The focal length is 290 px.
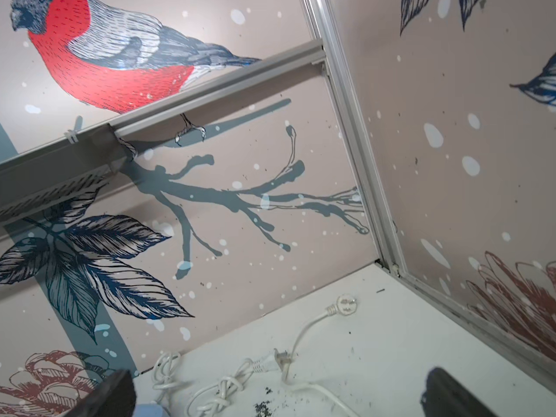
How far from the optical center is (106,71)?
1.722 ft

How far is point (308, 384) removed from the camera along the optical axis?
385 mm

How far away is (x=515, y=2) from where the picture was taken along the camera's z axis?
224 millimetres

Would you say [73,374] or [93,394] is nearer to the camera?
[93,394]

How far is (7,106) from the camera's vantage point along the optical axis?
0.508 metres

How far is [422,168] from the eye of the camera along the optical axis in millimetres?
427

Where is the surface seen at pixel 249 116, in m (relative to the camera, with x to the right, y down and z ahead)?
(-0.056, -0.167, 0.572)

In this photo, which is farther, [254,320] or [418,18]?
[254,320]

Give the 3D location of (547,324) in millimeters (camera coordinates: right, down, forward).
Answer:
(304, 123, 326)

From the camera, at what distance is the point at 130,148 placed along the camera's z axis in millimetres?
549

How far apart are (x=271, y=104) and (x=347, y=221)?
27.6 centimetres

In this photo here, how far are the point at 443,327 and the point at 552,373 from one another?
0.376 feet

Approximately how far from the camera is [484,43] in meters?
0.260

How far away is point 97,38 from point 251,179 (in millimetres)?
350

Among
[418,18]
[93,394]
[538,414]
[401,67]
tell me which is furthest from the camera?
[401,67]

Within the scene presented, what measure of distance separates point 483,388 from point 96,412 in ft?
1.201

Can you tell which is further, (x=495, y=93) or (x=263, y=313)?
(x=263, y=313)

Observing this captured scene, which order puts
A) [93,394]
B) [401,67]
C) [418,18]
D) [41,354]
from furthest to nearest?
1. [41,354]
2. [401,67]
3. [418,18]
4. [93,394]

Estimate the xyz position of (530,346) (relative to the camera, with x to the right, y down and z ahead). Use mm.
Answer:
(321, 165, 368)

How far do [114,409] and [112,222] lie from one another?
21.66 inches

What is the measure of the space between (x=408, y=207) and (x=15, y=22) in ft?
2.382

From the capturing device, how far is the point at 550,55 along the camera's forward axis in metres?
0.217

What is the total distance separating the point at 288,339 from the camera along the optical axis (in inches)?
19.40
